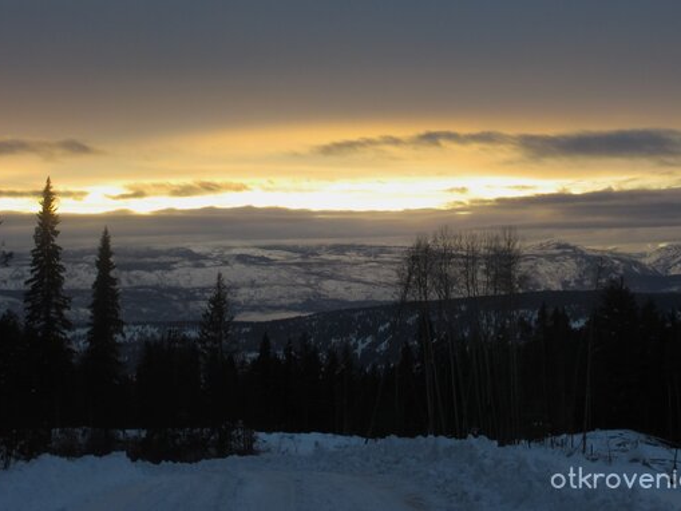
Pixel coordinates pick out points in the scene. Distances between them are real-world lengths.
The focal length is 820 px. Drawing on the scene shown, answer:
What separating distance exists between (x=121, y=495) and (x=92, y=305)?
41574 mm

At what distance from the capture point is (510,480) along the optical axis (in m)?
14.0

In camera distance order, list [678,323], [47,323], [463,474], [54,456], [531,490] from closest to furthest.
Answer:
[531,490] < [463,474] < [54,456] < [47,323] < [678,323]

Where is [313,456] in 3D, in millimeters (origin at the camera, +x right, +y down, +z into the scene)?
(-895, 6742, 27526)

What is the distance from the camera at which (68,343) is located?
51061 mm

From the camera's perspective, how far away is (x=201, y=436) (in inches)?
1608

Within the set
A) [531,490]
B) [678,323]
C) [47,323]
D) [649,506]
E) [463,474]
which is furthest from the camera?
[678,323]

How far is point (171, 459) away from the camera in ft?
120

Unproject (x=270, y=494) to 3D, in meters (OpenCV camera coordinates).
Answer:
(-1.27, 4.37, 15.02)

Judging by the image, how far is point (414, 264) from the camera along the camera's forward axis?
44211 millimetres

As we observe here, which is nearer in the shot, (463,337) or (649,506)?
(649,506)

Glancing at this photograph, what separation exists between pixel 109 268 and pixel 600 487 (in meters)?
49.4

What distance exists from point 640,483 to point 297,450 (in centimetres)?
2174

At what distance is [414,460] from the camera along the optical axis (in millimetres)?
20073

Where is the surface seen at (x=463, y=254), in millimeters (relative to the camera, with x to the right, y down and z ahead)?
(6984, -36, 46697)

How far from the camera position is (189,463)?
2961cm

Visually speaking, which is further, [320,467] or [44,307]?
[44,307]

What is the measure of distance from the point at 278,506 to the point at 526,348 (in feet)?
161

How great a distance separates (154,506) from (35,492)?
3.13 meters

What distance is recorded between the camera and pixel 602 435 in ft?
148

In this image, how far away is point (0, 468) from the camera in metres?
17.3

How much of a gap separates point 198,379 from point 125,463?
103 feet

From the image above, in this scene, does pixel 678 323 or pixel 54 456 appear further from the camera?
pixel 678 323
